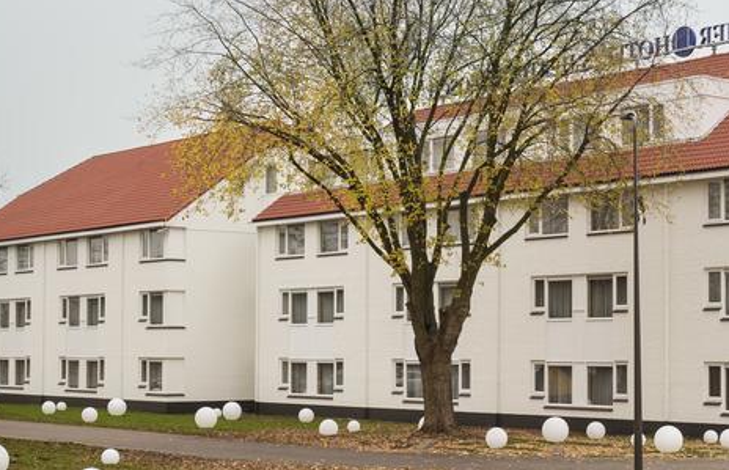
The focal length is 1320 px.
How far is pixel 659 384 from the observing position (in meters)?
41.3

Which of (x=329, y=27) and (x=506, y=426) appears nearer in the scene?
(x=329, y=27)

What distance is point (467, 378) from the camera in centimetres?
4868

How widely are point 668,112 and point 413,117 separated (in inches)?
346

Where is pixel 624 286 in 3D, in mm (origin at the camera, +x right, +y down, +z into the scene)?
(8595, 1684, 43067)

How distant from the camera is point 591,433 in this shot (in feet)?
128

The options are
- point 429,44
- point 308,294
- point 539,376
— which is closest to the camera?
point 429,44

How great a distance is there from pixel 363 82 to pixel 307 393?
70.0 feet

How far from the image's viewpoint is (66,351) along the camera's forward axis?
6575cm

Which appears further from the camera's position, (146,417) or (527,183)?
(146,417)

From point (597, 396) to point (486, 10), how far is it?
14.0 meters

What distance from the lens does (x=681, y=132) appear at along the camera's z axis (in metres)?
42.6

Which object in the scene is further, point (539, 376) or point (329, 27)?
point (539, 376)

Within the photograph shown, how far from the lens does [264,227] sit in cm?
5928

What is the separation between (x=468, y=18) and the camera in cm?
3748

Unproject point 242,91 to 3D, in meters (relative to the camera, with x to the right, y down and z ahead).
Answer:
(-3.40, -4.03, 38.62)

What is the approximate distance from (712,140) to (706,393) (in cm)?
814

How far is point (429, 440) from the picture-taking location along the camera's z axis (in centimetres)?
3795

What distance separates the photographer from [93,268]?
2538 inches

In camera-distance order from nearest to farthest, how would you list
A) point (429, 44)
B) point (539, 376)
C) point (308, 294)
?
point (429, 44) < point (539, 376) < point (308, 294)

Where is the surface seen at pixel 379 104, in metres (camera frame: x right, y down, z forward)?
(0.47, -3.77, 38.92)

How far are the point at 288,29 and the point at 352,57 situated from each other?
2.10 metres

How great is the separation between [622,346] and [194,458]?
51.6 ft
